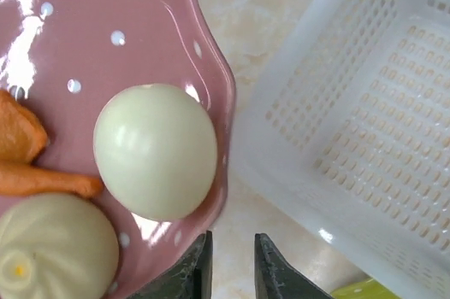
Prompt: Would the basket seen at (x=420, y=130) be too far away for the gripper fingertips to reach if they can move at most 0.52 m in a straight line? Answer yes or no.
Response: No

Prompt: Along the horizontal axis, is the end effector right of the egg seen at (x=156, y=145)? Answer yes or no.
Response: Yes

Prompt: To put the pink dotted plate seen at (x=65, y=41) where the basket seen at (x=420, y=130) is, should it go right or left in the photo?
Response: Right

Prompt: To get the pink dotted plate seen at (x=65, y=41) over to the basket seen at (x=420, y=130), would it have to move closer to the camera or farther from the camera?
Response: Farther

